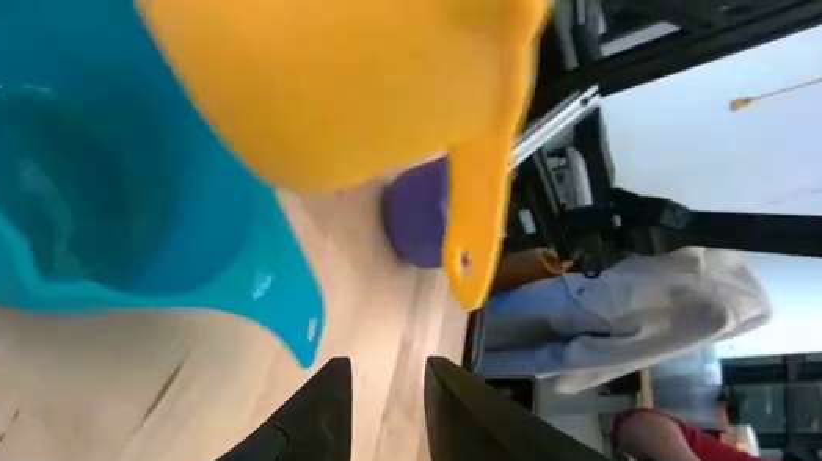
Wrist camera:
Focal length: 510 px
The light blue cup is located twelve centimetres from the end effector's fingertips.
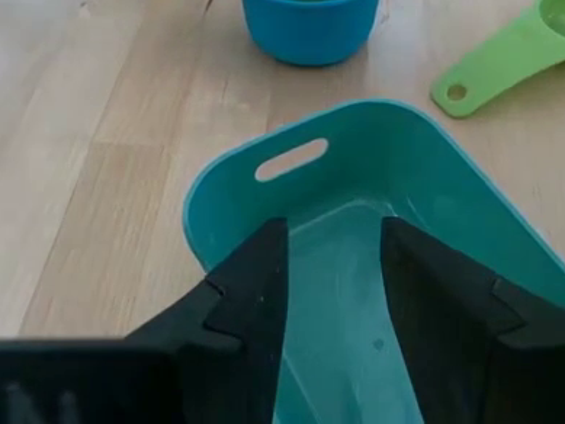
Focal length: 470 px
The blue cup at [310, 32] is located sixteen centimetres from the end effector's fingertips.
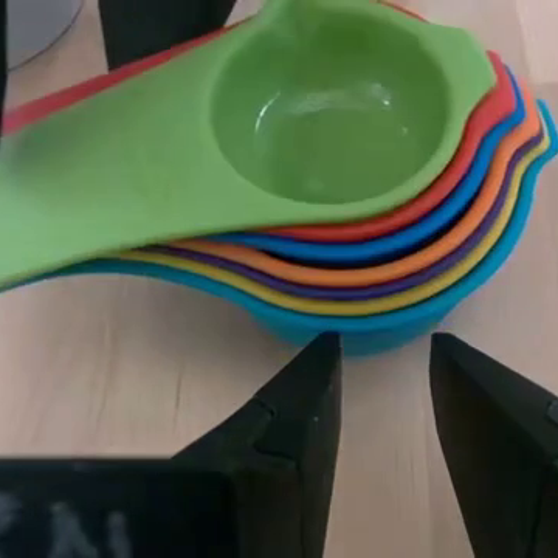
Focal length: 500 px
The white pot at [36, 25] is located nineteen centimetres from the end effector's fingertips.
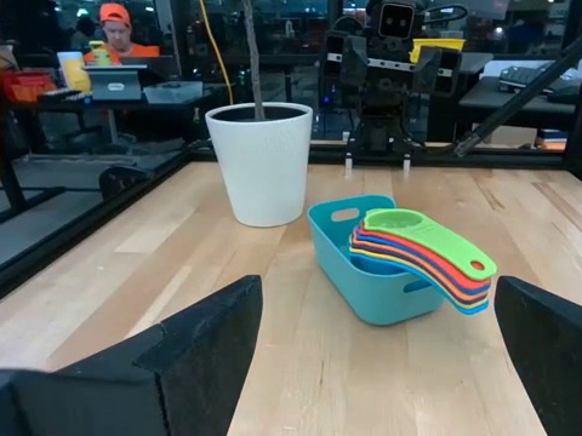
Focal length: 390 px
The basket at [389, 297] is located twenty-two centimetres from the end effector's fingertips.
